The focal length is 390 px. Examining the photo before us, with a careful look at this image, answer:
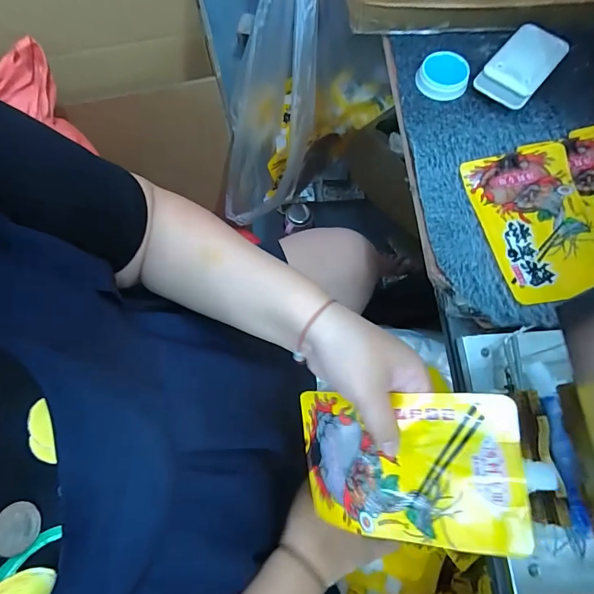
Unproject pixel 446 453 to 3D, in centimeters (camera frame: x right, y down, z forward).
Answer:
(11.5, 12.0, 29.8)

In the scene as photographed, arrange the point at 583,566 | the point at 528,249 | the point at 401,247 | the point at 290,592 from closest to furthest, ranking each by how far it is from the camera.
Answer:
the point at 583,566, the point at 290,592, the point at 528,249, the point at 401,247

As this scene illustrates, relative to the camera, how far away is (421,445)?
30.8 cm

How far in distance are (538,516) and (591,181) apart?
35.2cm

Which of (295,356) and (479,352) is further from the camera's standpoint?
(479,352)

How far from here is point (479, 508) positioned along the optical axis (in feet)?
0.928

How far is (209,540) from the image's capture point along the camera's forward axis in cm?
30.8

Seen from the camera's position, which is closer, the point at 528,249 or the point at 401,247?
the point at 528,249

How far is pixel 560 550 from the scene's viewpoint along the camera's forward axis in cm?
32.6

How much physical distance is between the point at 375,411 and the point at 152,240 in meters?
0.251

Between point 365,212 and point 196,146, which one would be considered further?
point 365,212

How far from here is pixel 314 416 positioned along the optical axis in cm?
35.4

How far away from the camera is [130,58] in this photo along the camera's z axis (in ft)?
3.371

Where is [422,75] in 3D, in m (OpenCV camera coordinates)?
(0.153, -0.269, 0.472)

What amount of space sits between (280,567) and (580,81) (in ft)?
2.129

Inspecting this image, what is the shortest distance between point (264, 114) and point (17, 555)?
0.822 m

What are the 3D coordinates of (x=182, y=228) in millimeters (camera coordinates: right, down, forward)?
(-108, -65, 366)

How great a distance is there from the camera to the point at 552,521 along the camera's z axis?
0.301 m

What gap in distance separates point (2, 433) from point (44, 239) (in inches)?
4.51

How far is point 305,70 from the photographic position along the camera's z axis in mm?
586

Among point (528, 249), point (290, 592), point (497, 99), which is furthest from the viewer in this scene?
point (497, 99)

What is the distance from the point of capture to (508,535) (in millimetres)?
274

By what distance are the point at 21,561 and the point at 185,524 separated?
110 millimetres
